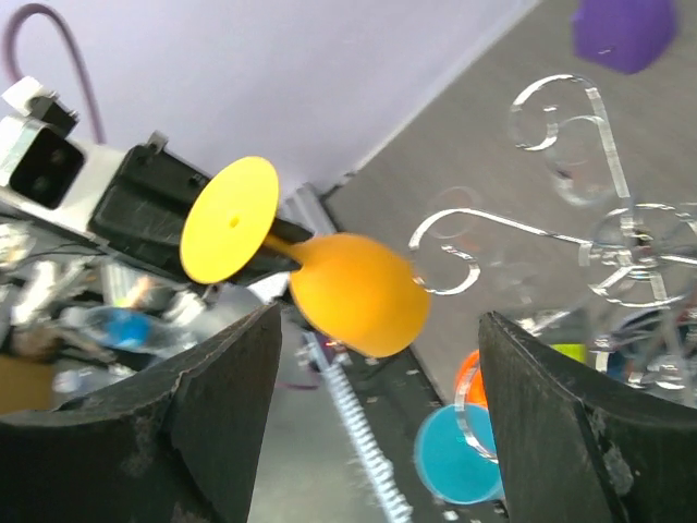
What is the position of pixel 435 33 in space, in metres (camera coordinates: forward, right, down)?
(0.803, 0.151, -0.395)

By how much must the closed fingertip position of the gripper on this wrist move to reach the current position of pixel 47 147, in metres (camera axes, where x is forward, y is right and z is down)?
(0.126, -0.176, -0.081)

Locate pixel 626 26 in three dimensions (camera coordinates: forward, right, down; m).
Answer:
(0.552, 0.344, -0.291)

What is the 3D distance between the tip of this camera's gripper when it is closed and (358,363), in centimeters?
55.4

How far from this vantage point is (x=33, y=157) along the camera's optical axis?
0.27 metres

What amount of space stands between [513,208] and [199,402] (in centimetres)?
61.3

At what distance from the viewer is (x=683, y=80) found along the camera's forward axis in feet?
1.84

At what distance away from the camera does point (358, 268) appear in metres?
0.31

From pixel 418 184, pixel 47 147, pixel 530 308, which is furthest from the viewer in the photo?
pixel 418 184

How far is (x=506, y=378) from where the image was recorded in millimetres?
110

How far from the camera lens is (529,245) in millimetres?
602

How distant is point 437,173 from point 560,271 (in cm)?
26.2

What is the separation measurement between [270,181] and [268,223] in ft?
0.09

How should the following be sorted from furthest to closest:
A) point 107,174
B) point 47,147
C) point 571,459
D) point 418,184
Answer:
point 418,184, point 107,174, point 47,147, point 571,459

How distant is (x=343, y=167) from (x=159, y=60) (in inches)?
14.57

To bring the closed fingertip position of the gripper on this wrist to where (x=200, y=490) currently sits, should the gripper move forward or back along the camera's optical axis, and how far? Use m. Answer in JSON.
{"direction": "back", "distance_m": 0.061}

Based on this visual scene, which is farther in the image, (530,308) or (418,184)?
(418,184)

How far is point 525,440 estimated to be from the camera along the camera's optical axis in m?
0.10

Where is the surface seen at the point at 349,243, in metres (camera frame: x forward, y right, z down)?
(0.320, 0.001, -0.012)

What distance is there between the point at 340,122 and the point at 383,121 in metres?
0.09

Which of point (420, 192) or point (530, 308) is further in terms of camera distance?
point (420, 192)

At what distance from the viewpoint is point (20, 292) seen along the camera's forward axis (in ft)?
2.50

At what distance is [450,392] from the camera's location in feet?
1.94

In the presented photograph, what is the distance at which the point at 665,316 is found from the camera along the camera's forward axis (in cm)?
46.2

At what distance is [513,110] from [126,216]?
58.3 centimetres

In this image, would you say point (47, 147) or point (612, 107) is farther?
point (612, 107)

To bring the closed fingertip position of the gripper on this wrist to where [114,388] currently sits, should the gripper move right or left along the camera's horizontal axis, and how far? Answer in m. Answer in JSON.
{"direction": "left", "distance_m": 0.050}
